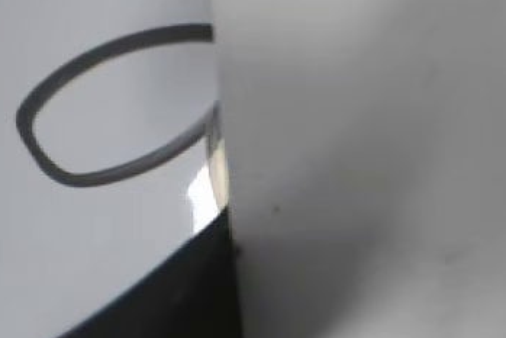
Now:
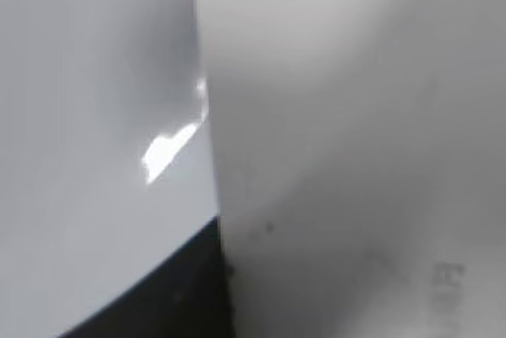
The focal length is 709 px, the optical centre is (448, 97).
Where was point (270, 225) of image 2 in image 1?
moved
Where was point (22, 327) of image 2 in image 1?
out of view
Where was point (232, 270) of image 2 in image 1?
on the gripper
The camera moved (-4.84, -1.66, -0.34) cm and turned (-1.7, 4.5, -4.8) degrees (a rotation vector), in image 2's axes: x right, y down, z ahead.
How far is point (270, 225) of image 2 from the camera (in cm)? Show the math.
Same point in image 1: it moved, so can't triangulate
Estimated depth ≈ 9.7 cm
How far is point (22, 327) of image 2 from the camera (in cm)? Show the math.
Same point in image 1: out of view, so can't triangulate
Estimated depth ≈ 16.6 cm
